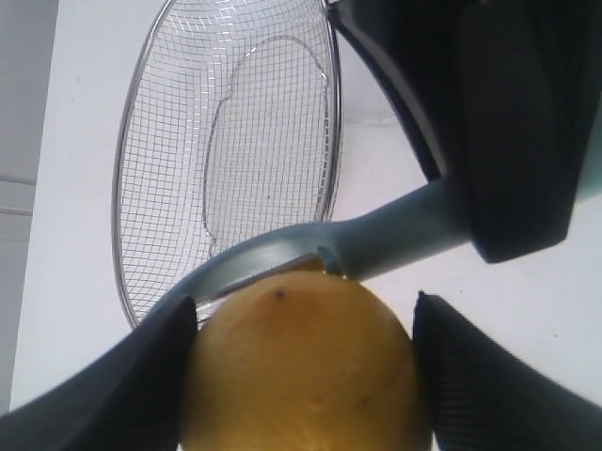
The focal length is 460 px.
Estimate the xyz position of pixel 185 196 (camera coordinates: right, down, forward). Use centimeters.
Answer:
(-10.1, -0.7, 40.9)

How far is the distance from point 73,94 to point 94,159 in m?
0.097

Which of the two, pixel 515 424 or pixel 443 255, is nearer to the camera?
pixel 515 424

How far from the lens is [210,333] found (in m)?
0.098

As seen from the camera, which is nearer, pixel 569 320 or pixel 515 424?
pixel 515 424

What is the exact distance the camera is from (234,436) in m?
0.084

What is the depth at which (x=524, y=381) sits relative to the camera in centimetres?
7.7

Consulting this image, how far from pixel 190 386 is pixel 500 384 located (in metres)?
0.059

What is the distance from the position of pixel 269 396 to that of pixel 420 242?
0.057m

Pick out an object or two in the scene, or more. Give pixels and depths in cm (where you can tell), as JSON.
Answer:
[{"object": "small roundish yellow lemon", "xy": [301, 376], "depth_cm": 8.6}, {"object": "teal-handled metal-bladed peeler", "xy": [376, 240], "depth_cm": 12.3}, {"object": "wide silver wire-mesh basket", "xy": [132, 188]}]

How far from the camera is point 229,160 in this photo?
39.9 cm

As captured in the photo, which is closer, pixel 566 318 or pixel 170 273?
pixel 566 318

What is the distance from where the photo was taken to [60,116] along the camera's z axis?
0.572 metres

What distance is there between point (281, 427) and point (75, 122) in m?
0.554

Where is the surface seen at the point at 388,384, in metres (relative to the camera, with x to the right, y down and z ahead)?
(0.017, 0.035, 0.090)

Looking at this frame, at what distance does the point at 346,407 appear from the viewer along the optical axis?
84 mm

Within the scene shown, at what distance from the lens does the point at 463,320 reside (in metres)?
0.101

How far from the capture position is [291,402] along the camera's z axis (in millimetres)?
84
